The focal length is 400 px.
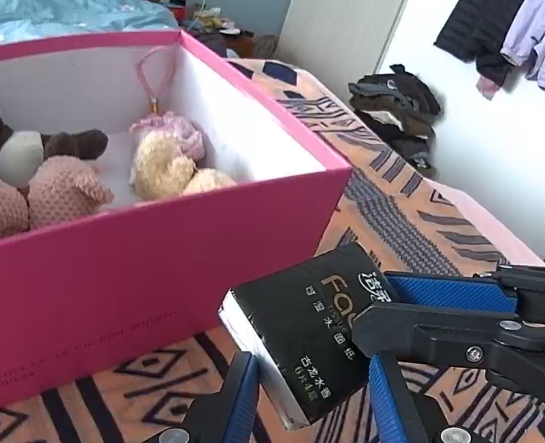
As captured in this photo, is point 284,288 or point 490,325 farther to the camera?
point 284,288

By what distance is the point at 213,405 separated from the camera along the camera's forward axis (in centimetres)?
8.8

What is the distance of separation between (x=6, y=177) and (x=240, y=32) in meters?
1.990

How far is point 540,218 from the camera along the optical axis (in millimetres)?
1250

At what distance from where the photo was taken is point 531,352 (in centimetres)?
8.7

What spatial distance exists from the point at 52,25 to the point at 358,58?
1.444 m

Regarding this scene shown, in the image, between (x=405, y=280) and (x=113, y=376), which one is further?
(x=113, y=376)

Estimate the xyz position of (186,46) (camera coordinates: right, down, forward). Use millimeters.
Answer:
(-80, -158, 333)

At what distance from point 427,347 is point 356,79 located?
6.611 feet

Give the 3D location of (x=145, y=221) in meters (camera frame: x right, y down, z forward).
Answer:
(-0.049, -0.001, 0.149)

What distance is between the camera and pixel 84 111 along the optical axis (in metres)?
0.330

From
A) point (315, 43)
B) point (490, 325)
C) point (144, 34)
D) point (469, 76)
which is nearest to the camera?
point (490, 325)

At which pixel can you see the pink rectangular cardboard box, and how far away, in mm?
[53, 296], 141 mm

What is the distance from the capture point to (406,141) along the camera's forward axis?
155.5cm

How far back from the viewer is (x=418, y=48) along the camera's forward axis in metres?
1.606

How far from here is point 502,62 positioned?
1.211 metres

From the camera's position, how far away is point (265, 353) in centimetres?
11.2

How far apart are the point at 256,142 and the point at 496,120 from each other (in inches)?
56.32
